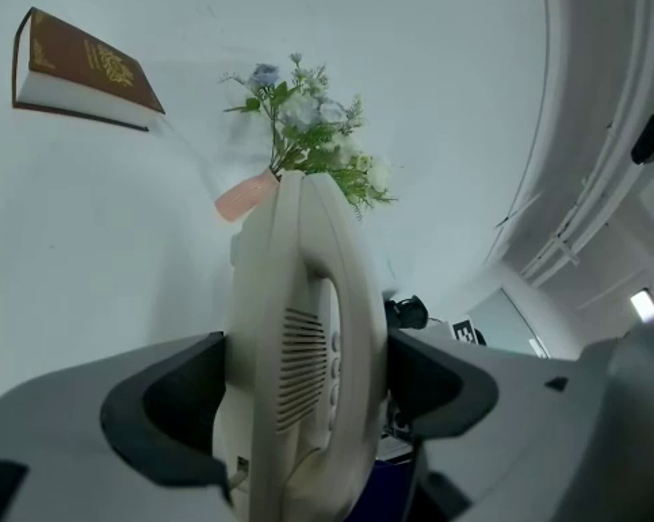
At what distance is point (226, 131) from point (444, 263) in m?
1.489

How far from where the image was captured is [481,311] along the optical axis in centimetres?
188.1

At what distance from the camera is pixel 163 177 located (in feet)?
0.774

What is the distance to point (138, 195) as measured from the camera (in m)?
0.184

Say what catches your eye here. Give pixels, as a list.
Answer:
- telephone (294, 287)

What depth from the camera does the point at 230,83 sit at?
0.278 m

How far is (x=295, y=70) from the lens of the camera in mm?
256

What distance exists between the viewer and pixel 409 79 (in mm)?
378

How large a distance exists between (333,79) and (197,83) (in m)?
0.287

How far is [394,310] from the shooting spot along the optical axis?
1.279m

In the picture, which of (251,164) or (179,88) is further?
(251,164)

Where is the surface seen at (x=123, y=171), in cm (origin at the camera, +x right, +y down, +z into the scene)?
(-25.2, -10.4, 16.6)

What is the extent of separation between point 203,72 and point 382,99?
1.350 ft

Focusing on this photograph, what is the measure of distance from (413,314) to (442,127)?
1000 millimetres

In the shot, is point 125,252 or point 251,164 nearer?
point 125,252

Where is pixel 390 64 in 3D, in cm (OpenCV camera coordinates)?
(16.3, -44.7, 33.9)

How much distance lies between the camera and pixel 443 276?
1580 millimetres

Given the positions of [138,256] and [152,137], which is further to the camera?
[152,137]
